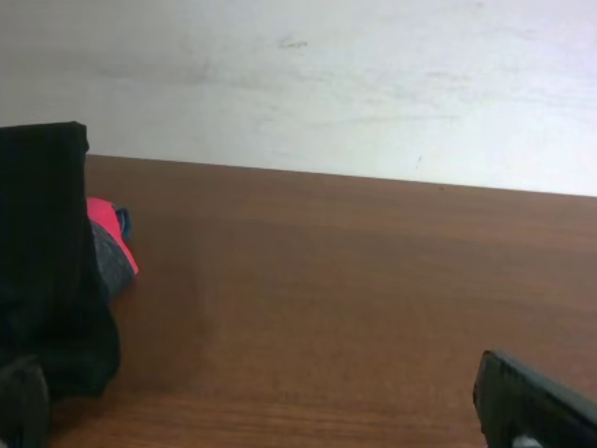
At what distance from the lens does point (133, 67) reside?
0.567 metres

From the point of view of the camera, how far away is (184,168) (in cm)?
60.9

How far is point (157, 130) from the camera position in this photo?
609mm

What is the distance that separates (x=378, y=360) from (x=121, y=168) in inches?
17.36

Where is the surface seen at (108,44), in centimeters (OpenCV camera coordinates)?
(-24.9, -23.4, 55.4)

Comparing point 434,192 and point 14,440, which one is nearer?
point 14,440

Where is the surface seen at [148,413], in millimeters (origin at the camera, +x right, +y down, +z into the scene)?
(-96, 121, 276)

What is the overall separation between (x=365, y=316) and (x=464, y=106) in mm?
343

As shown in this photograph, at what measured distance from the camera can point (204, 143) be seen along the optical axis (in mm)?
617

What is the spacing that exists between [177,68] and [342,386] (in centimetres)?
44.9

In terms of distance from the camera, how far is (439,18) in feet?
1.738

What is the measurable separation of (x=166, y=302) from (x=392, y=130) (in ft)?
1.252

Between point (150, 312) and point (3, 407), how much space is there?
29.1 cm

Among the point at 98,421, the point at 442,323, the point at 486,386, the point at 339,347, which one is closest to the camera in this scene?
the point at 486,386

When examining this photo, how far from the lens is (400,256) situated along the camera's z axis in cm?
46.1

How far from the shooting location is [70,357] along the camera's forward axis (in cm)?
21.9

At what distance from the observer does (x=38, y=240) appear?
0.854 feet

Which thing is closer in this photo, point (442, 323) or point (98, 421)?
point (98, 421)

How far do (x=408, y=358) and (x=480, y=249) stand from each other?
0.201m

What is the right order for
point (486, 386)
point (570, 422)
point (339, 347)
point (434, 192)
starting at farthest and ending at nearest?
point (434, 192) > point (339, 347) > point (486, 386) > point (570, 422)

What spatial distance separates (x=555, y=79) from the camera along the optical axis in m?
0.559

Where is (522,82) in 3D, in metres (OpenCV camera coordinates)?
(0.276, -0.175, 0.562)
